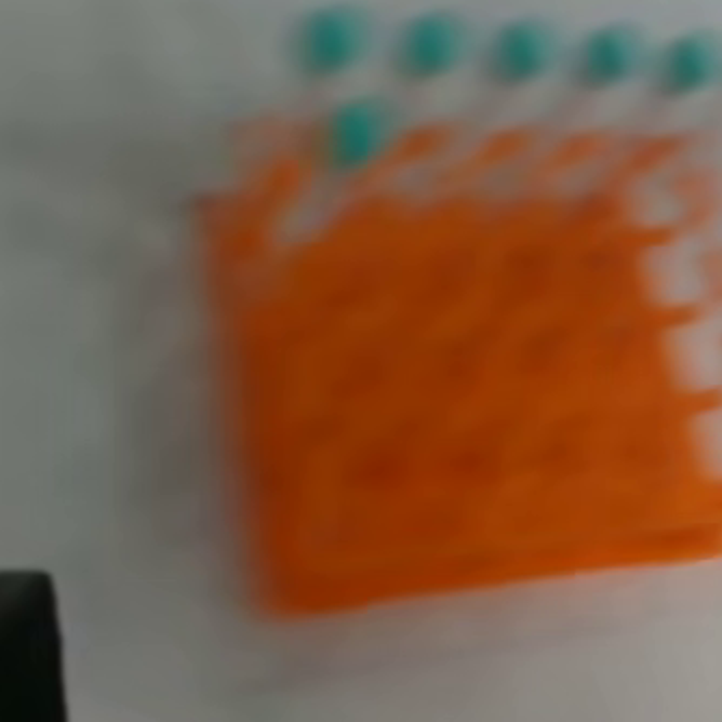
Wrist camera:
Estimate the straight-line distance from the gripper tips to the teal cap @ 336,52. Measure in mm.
About 371 millimeters from the teal cap @ 336,52.
